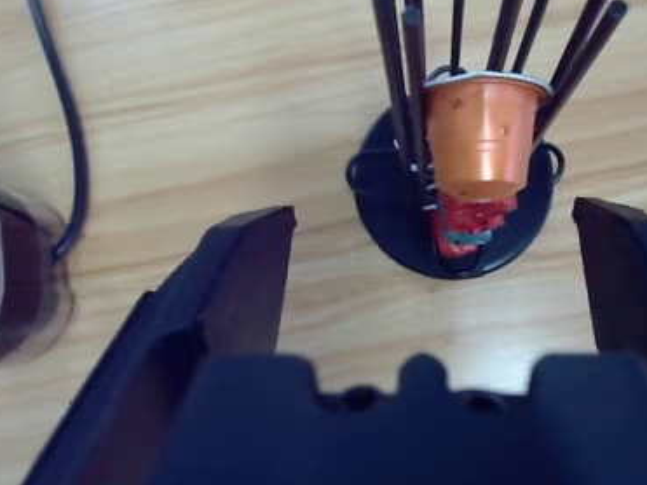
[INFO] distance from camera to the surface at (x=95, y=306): 12.3 in
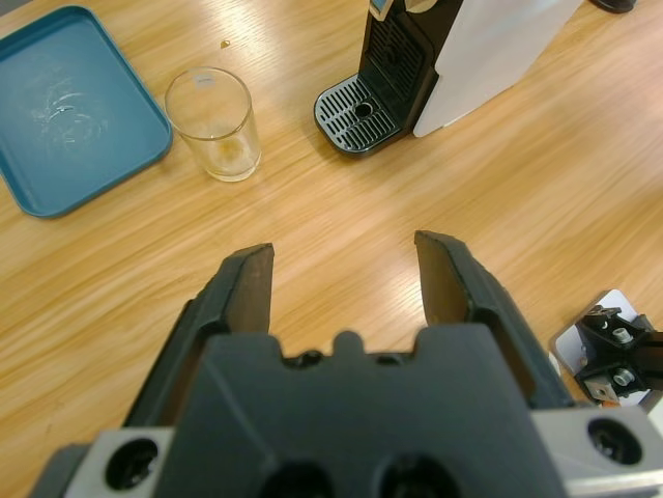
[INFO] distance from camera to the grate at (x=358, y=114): 13.4 in
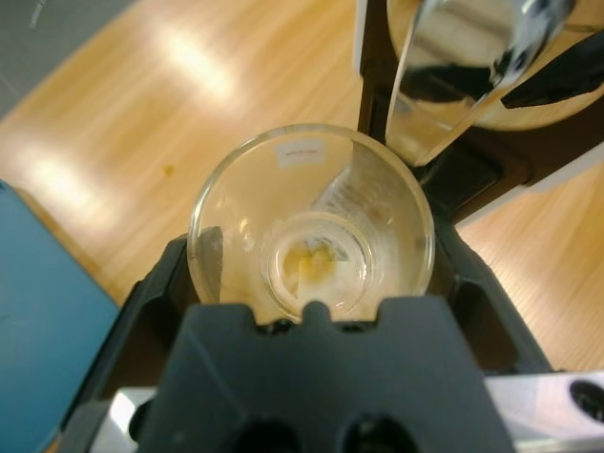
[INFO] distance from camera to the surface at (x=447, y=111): 3.1 in
